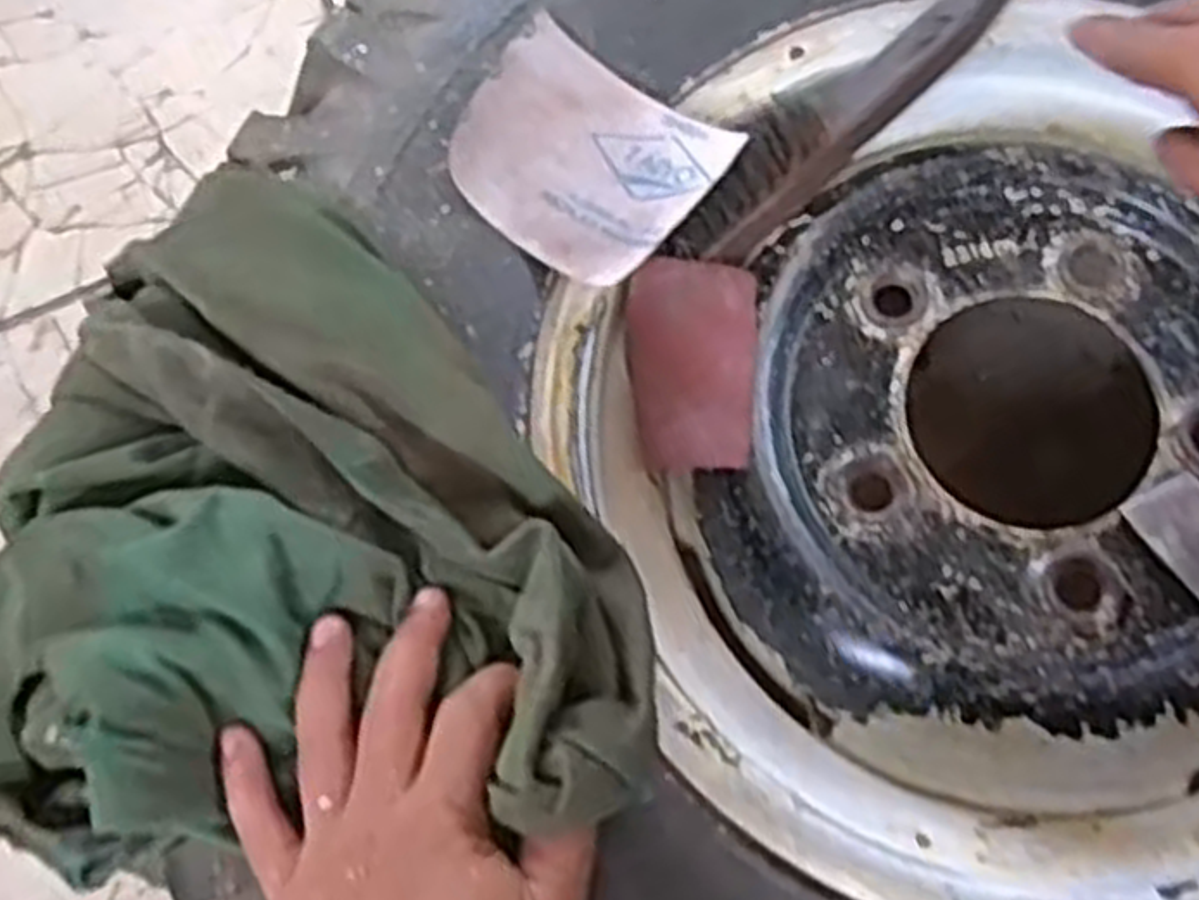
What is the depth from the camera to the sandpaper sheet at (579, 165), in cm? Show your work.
Edges: (473, 91), (686, 219)
Actual size parallel to the image plane ≈ 11.4 cm
Size in the image = √((686 − 473)² + (219 − 91)²) = 249 px
Focal length ≈ 1280 px
Depth = focal length × actual size / size in the image = 1280 × 11.4 / 249 = 58.6 cm
